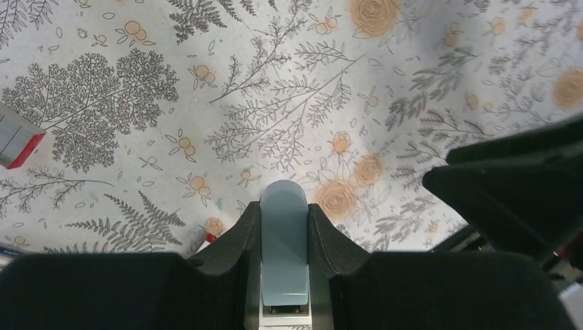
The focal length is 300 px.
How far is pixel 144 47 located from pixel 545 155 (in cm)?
27.4

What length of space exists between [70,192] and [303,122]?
0.207 m

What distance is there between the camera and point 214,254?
8.0cm

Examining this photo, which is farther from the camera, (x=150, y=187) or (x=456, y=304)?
(x=150, y=187)

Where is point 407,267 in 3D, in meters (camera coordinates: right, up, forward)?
(0.014, -0.012, 0.036)

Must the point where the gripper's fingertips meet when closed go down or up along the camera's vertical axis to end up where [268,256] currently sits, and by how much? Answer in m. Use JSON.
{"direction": "down", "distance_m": 0.021}

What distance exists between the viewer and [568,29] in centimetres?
27.8

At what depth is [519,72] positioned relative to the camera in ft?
0.921

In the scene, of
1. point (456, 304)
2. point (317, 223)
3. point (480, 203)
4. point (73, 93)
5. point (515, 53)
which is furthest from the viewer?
point (515, 53)

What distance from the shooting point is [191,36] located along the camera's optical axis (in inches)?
9.21

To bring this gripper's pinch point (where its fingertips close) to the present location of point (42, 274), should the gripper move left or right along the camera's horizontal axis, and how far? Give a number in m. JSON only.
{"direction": "left", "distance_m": 0.025}

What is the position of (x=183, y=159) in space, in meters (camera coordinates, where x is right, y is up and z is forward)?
(-0.094, 0.008, 0.254)

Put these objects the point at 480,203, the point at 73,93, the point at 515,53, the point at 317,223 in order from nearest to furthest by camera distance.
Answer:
the point at 317,223 < the point at 480,203 < the point at 73,93 < the point at 515,53

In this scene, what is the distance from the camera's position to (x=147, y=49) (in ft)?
0.760

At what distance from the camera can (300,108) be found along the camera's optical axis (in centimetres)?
25.9

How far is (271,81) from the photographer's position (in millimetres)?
250

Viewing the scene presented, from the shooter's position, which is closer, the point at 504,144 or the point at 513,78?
the point at 504,144

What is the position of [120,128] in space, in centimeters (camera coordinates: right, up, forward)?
(-14.2, 3.3, 24.1)

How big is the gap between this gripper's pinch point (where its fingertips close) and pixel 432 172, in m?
0.109

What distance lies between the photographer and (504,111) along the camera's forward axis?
11.32 inches

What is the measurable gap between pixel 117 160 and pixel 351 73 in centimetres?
21.3

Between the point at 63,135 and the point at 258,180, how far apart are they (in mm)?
162

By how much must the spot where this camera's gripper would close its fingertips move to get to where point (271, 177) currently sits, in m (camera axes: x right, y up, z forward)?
(-0.017, 0.011, 0.119)

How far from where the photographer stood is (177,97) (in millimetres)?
242

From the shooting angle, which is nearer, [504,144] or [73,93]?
[504,144]

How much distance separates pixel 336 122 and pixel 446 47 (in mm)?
121

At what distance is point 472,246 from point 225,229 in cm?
26.4
